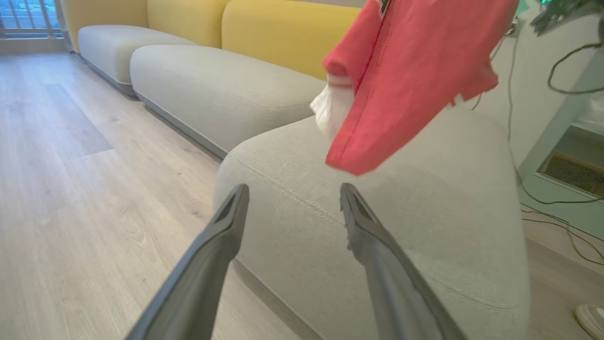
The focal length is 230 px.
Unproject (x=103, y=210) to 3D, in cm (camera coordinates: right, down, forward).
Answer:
(-61.5, 15.2, 70.1)

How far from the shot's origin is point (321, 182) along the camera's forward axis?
1.276 feet

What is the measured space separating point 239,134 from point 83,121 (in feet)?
3.300

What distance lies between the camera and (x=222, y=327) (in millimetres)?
491

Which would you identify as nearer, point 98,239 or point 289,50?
point 98,239

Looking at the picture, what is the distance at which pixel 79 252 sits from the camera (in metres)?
0.575

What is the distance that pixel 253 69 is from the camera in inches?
41.01

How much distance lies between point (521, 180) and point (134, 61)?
213.5cm

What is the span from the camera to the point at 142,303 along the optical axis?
0.501 metres

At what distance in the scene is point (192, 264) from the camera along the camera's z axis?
0.067 m

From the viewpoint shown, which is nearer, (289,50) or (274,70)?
(274,70)

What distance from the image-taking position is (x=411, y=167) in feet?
1.451

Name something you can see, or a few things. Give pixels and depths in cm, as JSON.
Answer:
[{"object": "seat", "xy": [424, 226], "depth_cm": 32.6}]

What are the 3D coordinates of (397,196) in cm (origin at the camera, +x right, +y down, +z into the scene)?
(15.5, 5.5, 36.6)

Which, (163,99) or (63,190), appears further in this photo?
(163,99)

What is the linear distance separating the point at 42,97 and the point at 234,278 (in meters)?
1.738

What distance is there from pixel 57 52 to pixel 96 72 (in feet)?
3.554

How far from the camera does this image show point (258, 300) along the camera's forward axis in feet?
1.807
